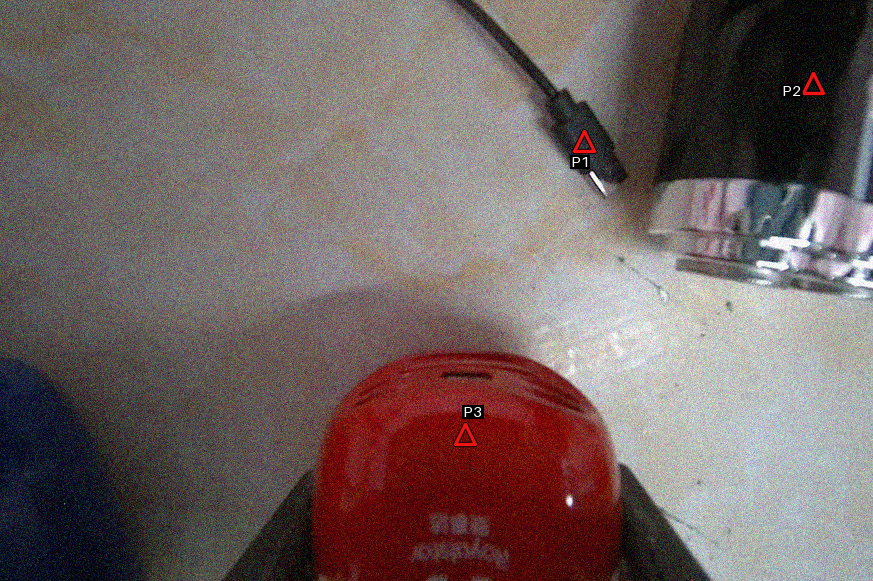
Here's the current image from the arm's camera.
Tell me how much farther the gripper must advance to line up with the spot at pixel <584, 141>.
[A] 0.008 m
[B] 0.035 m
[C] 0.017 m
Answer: B
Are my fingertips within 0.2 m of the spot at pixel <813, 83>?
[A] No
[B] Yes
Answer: B
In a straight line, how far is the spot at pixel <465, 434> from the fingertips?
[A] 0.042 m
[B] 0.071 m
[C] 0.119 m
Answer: A
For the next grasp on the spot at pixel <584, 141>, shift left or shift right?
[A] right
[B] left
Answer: A
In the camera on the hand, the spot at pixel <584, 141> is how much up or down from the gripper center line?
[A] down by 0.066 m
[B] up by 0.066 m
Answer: B
